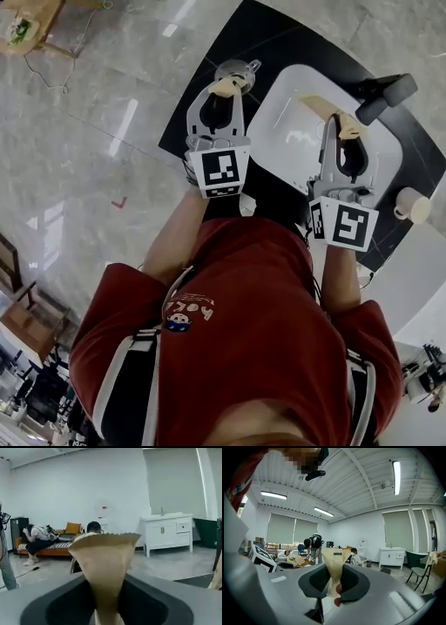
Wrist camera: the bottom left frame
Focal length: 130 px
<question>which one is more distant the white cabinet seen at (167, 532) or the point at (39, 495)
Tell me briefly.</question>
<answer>Looks like the point at (39, 495).</answer>
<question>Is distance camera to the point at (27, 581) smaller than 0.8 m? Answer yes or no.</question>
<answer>no</answer>
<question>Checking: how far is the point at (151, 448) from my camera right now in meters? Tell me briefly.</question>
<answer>2.48 m, roughly.</answer>
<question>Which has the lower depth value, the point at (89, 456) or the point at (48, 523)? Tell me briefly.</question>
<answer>The point at (89, 456), I think.</answer>
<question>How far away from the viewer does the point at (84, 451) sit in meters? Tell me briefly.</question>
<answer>Around 2.61 m.</answer>
